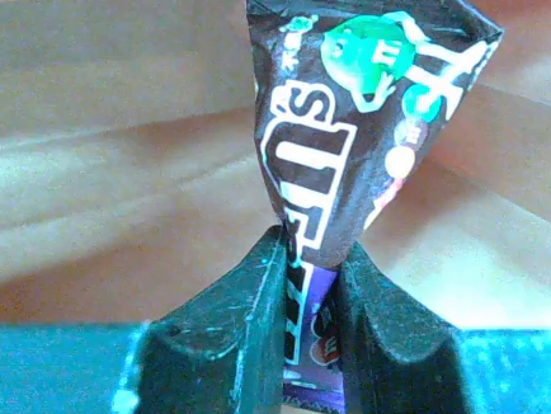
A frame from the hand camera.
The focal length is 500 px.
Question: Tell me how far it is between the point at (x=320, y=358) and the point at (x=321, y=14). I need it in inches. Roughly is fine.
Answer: 3 in

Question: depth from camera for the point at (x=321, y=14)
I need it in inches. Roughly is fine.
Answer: 4 in

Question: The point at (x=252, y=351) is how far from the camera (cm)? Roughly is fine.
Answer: 7 cm

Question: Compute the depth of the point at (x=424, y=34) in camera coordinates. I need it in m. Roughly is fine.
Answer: 0.11 m

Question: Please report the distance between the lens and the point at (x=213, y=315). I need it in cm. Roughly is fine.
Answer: 9 cm

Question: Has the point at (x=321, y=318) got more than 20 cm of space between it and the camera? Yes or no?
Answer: no

